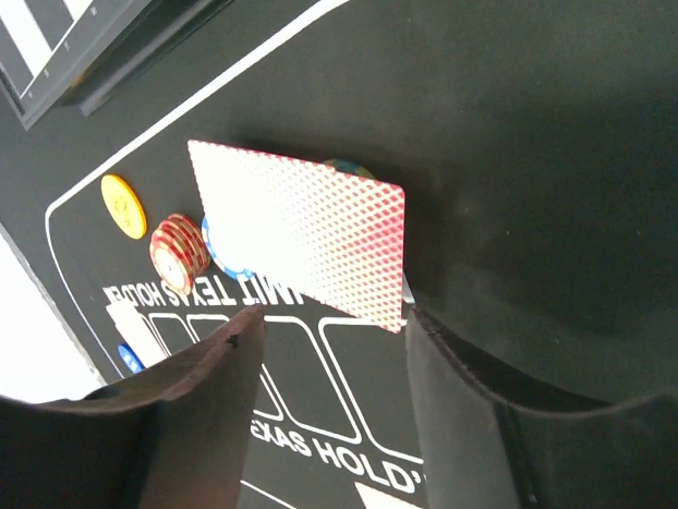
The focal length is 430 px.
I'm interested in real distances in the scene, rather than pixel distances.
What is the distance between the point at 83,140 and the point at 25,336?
1.827 ft

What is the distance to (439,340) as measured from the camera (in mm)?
109

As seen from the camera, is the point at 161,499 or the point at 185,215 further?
the point at 185,215

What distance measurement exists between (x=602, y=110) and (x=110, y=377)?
2.332 ft

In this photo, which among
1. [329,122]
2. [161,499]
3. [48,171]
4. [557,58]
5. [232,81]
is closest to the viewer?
[161,499]

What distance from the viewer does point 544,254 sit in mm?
136

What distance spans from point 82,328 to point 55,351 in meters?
0.184

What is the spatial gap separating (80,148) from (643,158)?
1.138 feet

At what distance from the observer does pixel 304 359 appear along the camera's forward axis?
0.258m

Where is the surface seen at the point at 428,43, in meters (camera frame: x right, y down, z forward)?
(0.027, -0.063, 0.127)

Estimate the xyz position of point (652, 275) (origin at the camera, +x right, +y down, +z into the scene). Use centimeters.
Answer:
(8.8, 0.6, 11.9)

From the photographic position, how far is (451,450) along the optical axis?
0.296 ft

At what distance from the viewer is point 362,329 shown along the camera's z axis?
211 millimetres

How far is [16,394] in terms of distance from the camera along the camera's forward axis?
683 millimetres

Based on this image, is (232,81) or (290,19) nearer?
(290,19)

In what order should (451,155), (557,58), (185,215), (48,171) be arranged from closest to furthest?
(557,58), (451,155), (185,215), (48,171)

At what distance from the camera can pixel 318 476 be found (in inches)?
12.98

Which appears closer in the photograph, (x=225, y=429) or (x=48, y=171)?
(x=225, y=429)

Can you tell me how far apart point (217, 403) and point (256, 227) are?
113 mm

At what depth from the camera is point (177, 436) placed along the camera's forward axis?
70 millimetres

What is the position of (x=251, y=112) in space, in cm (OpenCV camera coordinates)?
(-3.8, -6.2, 18.8)

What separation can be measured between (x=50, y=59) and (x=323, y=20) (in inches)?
5.54

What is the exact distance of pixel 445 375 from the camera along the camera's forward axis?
96 mm
